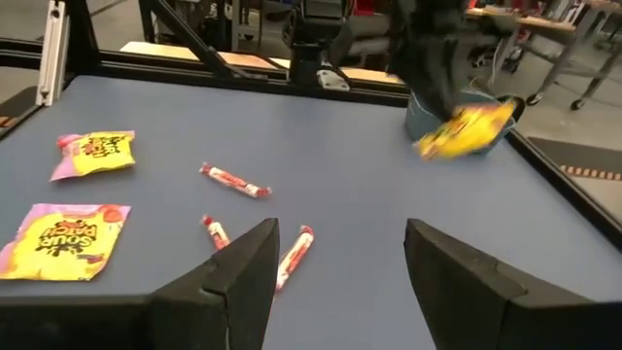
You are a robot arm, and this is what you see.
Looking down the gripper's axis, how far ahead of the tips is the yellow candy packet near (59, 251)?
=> 11.7 centimetres
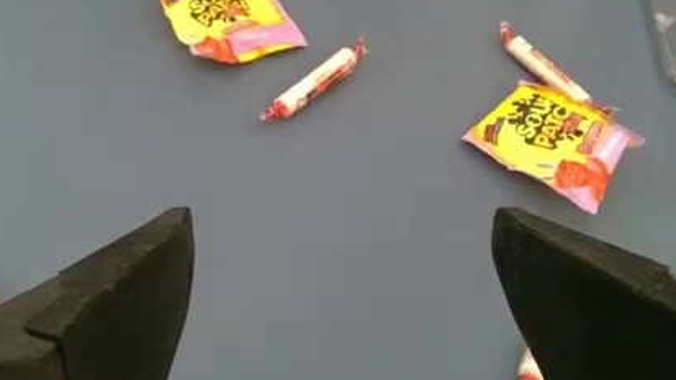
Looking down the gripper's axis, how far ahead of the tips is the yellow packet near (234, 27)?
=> 22.9 centimetres
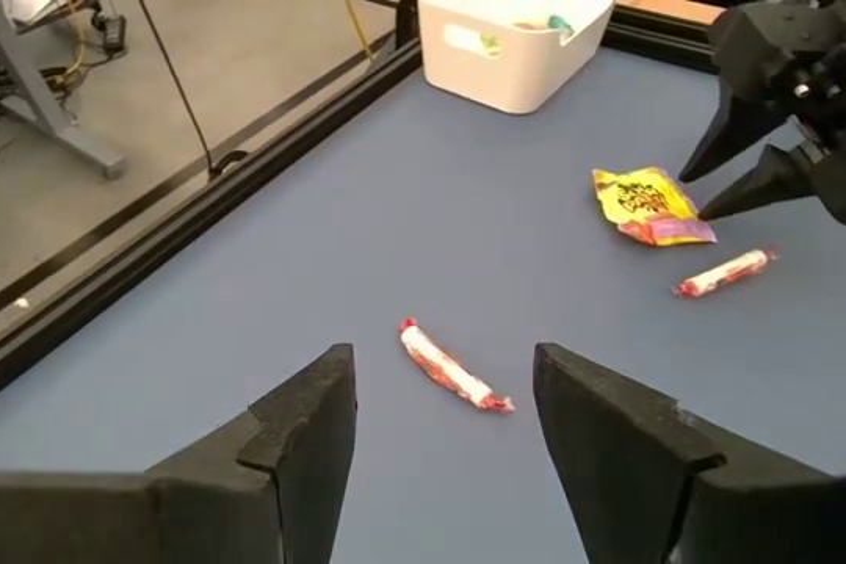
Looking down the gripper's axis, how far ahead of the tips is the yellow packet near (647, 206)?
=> 27.7 centimetres
